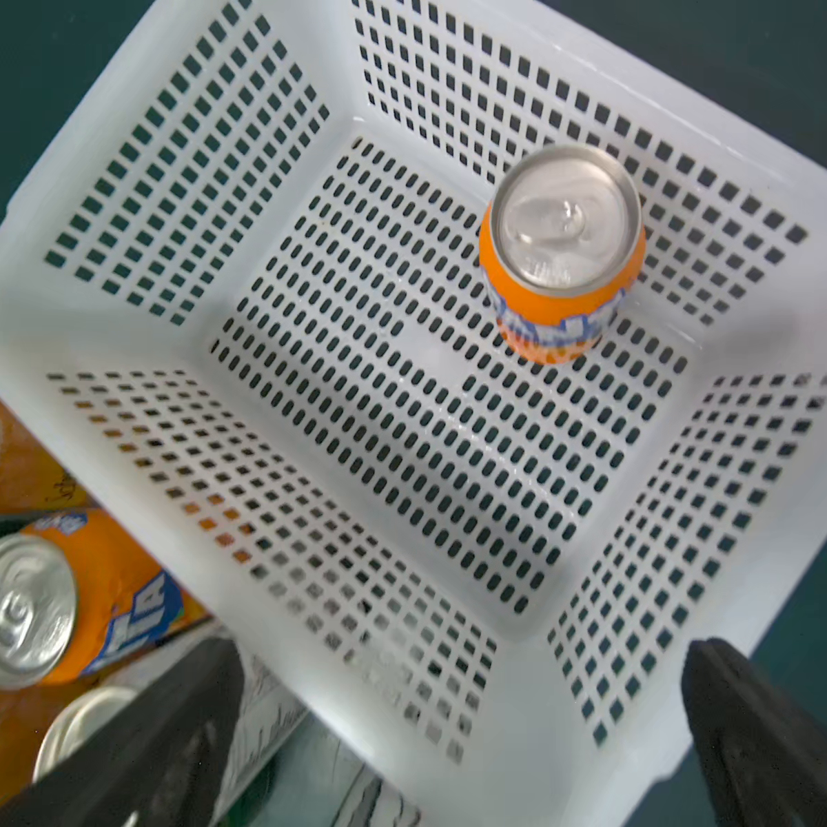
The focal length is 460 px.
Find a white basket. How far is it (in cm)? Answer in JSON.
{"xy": [468, 532], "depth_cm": 27.9}
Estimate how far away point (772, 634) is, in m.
0.254
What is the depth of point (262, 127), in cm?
26.1
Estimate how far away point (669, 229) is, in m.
0.226
